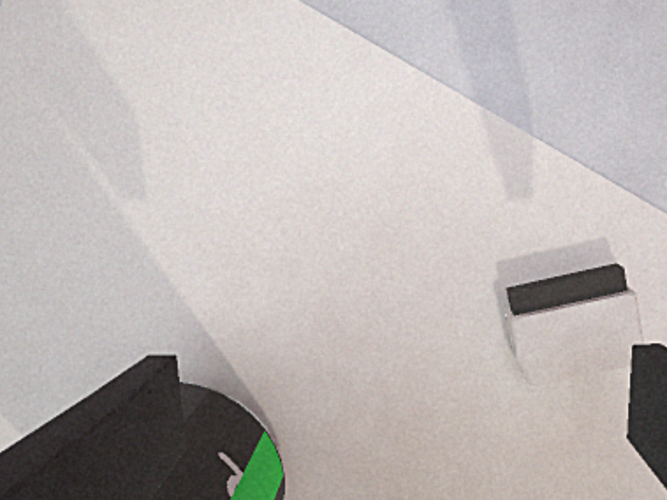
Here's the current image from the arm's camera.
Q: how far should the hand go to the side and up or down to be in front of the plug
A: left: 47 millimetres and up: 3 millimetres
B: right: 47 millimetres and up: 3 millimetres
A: B
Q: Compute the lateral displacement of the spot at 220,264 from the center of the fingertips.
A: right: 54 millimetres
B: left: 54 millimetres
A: B
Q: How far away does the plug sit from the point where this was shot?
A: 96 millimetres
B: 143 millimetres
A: B
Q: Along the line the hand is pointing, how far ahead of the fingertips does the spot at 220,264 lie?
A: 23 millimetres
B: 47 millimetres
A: B
